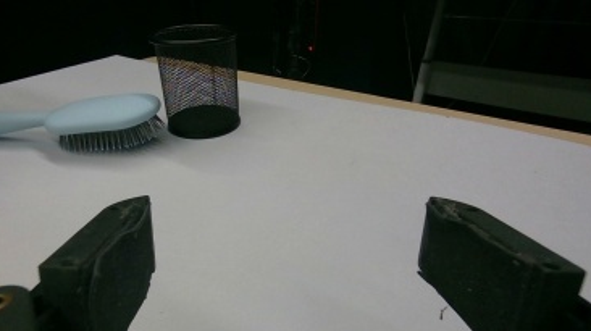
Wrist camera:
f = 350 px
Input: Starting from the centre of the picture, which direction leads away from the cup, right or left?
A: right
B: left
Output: A: right
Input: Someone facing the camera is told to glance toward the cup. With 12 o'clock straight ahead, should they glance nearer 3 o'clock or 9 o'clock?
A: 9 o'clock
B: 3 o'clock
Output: B: 3 o'clock
